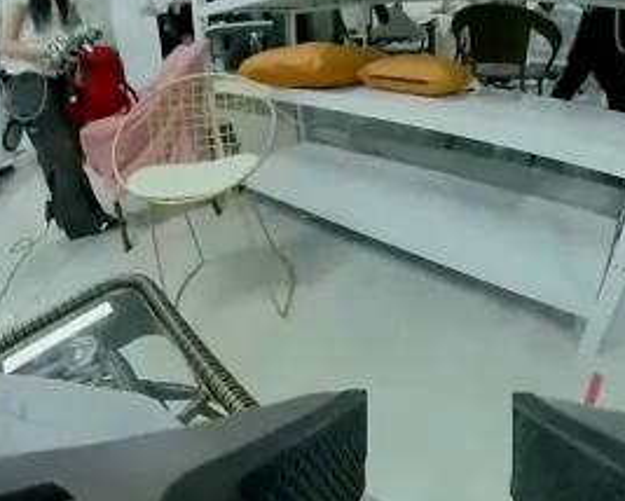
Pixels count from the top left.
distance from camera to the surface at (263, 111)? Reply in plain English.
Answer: It's about 219.4 centimetres away.
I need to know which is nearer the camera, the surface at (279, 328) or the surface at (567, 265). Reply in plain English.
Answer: It looks like the surface at (567, 265) is nearer.
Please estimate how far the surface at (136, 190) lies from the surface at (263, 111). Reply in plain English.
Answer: Close to 135.1 centimetres.
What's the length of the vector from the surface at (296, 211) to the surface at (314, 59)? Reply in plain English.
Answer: About 88.4 centimetres, straight-line.
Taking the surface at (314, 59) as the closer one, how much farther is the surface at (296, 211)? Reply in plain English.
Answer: Close to 77.8 centimetres.
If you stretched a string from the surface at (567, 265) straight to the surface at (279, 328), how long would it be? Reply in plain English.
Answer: 96.0 centimetres
